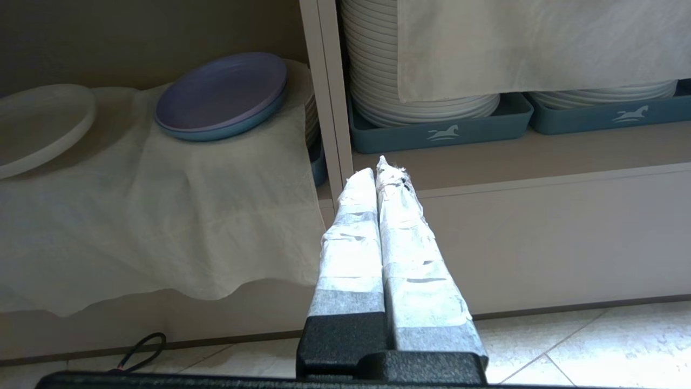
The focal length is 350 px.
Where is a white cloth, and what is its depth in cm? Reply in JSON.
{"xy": [152, 212], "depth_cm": 45.3}
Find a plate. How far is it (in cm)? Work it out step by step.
Location: (229, 89)
Endpoints: (155, 118), (286, 71)
Span in the image = √((286 - 155)² + (118 - 71)²) = 139 px
Actual span ≈ 19.1 cm
Depth = focal length × actual span / span in the image = 350 × 19.1 / 139 = 48.1 cm
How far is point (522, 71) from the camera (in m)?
0.45
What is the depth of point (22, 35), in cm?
59.9
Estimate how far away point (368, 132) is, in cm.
48.3
